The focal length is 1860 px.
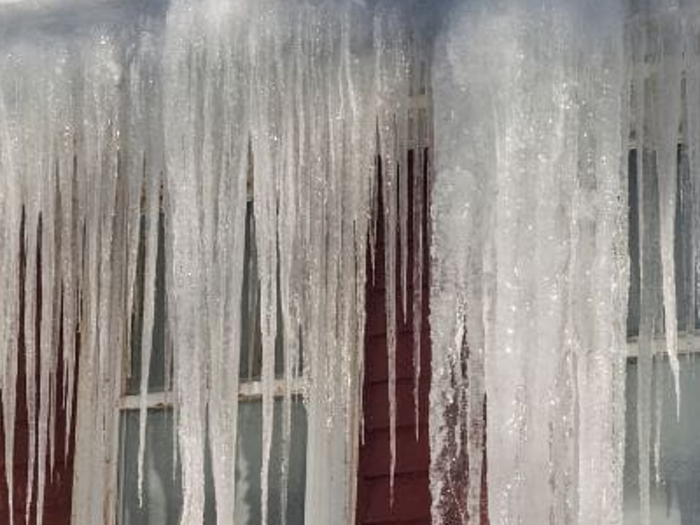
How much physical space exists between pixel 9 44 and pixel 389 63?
92 cm

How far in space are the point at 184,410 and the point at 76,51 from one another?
33.9 inches

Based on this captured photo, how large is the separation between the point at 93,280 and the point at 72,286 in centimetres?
49

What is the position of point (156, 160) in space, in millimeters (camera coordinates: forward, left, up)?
(4393, 453, 241)

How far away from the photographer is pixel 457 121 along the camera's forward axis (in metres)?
3.89

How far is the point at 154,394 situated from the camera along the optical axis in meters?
5.79

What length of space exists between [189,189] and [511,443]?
980mm

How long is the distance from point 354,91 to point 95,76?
61cm

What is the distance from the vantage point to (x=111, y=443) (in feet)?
19.1

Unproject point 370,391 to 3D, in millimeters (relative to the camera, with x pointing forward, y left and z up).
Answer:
(5450, -60, -377)

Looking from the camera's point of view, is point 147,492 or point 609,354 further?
point 147,492

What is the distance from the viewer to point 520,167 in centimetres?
388

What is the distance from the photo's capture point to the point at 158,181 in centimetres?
474

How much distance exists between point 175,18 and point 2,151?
1.92 ft

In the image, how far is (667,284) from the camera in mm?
4155

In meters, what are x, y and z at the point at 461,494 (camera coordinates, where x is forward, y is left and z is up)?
(4.33, -0.26, -0.54)

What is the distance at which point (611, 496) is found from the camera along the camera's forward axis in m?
4.25

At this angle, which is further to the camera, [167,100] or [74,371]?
[74,371]

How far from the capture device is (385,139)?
4.32m

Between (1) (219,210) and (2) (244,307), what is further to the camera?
(2) (244,307)

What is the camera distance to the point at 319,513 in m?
5.43
